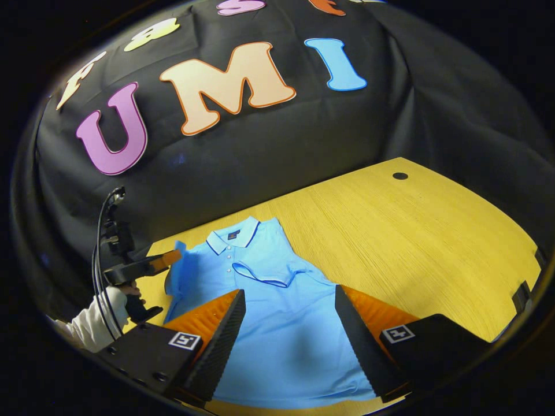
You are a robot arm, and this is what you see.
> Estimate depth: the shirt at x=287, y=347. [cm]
20.9
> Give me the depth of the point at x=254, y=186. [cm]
58.6
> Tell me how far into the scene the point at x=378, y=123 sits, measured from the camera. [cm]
55.6
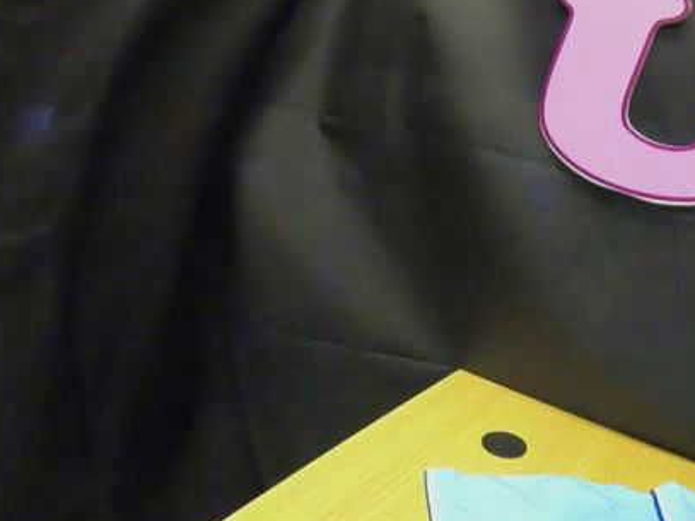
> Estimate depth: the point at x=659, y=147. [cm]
52.9
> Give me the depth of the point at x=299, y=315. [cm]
83.7
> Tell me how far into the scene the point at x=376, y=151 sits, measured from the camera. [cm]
76.3
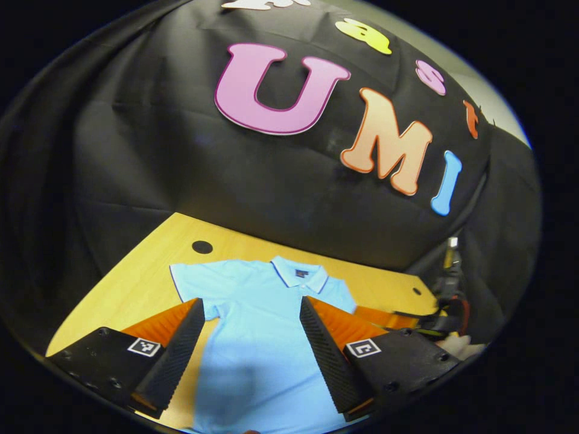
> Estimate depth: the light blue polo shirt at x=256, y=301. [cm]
33.3
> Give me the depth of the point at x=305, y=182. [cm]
50.4
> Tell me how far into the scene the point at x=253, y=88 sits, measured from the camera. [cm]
38.4
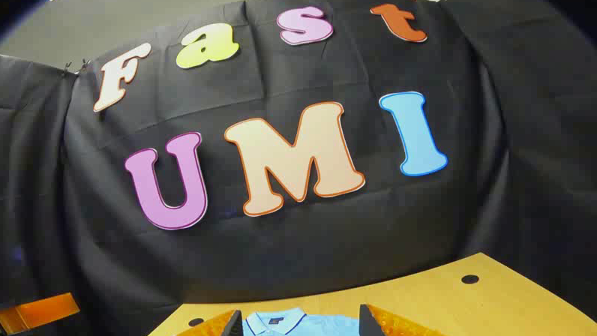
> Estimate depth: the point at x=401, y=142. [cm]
68.1
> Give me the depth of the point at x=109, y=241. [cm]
58.0
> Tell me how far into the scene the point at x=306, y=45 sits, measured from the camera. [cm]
70.9
